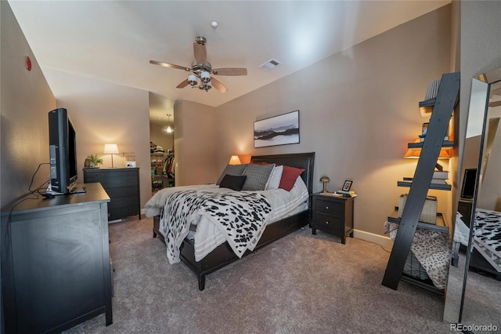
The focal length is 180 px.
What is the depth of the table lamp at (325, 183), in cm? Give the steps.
Opposite edges: (324, 175), (324, 192)
Real size ≈ 27.9 cm
Size in the image = 192 − 175 = 17 px
Depth = focal length × real size ÷ size in the image = 180 × 27.9 ÷ 17 = 295.4 cm
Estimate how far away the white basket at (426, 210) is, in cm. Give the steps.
Opposite edges: (398, 208), (437, 208)
Real size ≈ 35.2 cm
Size in the image = 437 − 398 = 39 px
Depth = focal length × real size ÷ size in the image = 180 × 35.2 ÷ 39 = 162.5 cm
